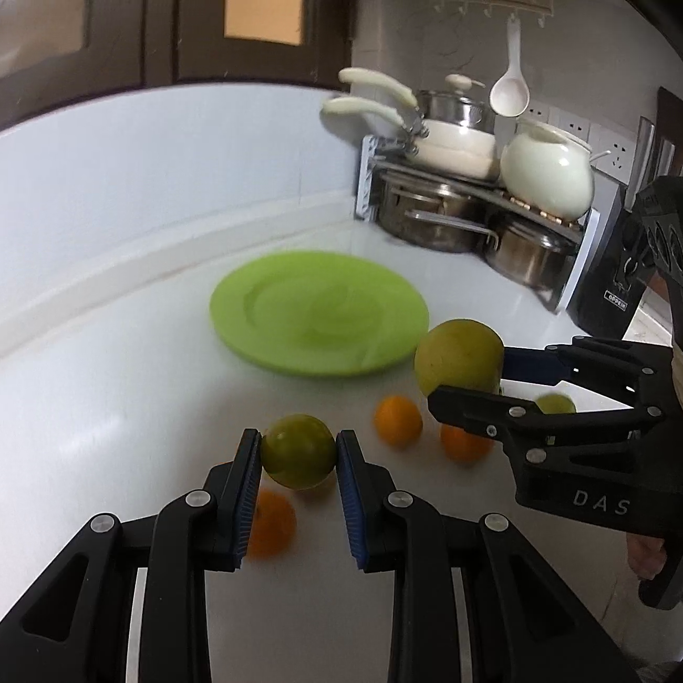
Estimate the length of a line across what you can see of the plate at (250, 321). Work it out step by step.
Actual size ≈ 21.7 cm
Edge pixels: (208, 306), (429, 321)
Size in the image = √((429 - 208)² + (321 - 306)²) = 222 px
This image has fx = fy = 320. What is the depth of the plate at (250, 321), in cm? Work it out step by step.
Depth = focal length · actual size / size in the image = 320 · 21.7 / 222 = 31.3 cm
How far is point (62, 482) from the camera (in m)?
0.177
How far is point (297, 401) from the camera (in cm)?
24.7
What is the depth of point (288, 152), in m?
0.416
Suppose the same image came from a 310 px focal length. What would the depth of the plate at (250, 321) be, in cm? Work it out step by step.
Depth = focal length · actual size / size in the image = 310 · 21.7 / 222 = 30.3 cm
